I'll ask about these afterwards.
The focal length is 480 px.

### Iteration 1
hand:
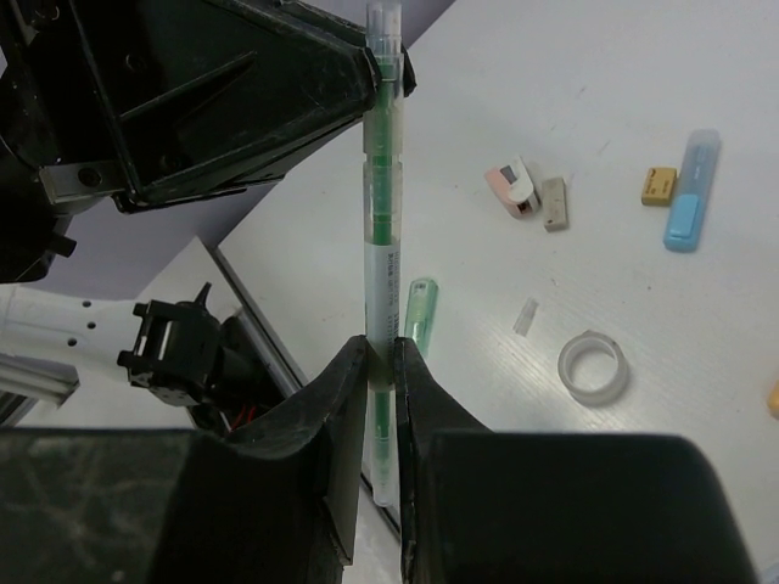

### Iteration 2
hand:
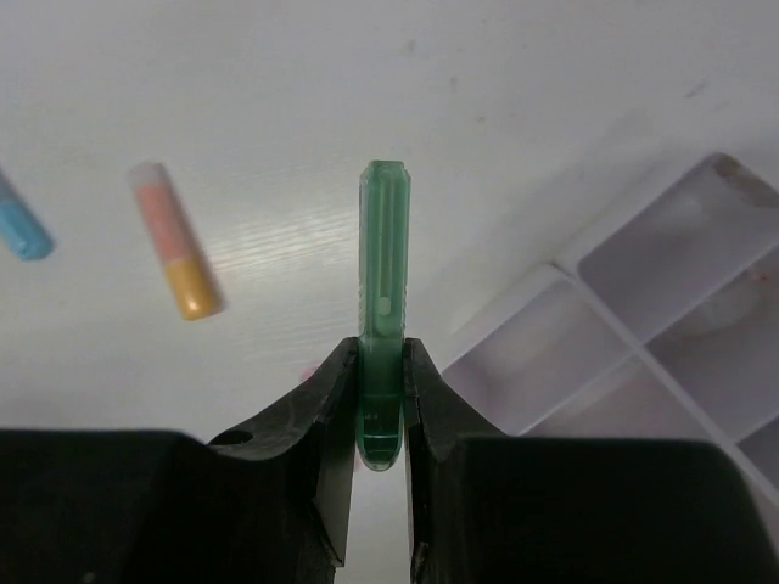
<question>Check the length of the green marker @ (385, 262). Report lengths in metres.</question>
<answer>~0.085 m</answer>
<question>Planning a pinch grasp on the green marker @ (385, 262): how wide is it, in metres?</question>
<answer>~0.012 m</answer>
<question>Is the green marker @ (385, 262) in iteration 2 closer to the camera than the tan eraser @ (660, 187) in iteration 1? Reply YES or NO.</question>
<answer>YES</answer>
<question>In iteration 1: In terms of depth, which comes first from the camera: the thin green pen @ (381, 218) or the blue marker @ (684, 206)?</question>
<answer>the thin green pen</answer>
